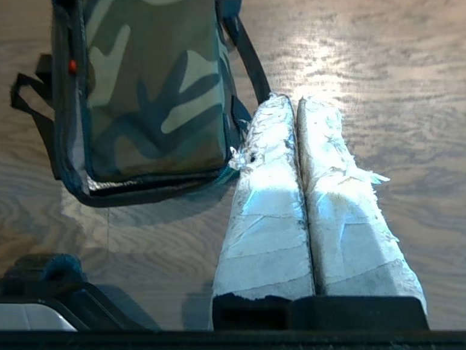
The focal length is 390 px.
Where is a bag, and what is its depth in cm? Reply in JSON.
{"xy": [134, 84], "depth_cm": 44.6}
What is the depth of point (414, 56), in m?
0.60
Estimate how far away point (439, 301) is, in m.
0.56
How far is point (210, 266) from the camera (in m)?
0.58
